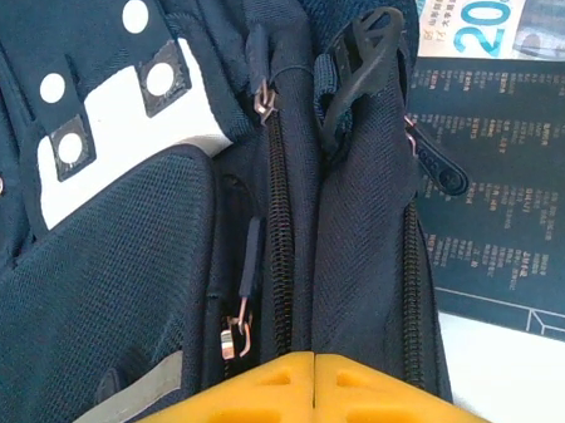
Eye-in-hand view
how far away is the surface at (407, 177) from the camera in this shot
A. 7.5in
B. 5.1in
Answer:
B.
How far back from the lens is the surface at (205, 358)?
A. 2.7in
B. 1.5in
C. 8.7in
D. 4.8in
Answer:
D.
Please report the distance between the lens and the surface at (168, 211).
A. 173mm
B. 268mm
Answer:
A.
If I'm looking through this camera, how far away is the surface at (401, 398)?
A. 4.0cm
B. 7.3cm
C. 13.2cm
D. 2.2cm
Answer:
B.
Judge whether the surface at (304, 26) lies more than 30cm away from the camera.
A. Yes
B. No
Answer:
B.
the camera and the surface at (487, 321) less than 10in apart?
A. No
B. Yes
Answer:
B.
